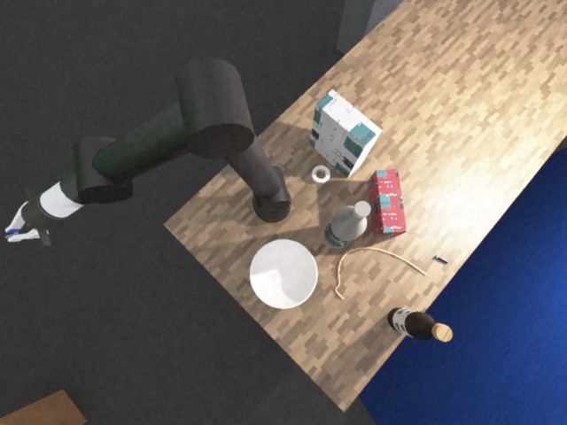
The camera depth at the box near (386,204) is 755 millimetres.
The spot at pixel (172,239) appears at a camera distance of 1575 millimetres.
The camera sees the spot at pixel (310,267) at a depth of 782 millimetres.
In this image, the depth of the bottle near (417,325) is roughly 616 millimetres.
The spot at pixel (161,293) lies at roughly 1506 millimetres from the camera.
The range offset of the spot at pixel (176,181) beyond the spot at pixel (382,174) is 882 millimetres.
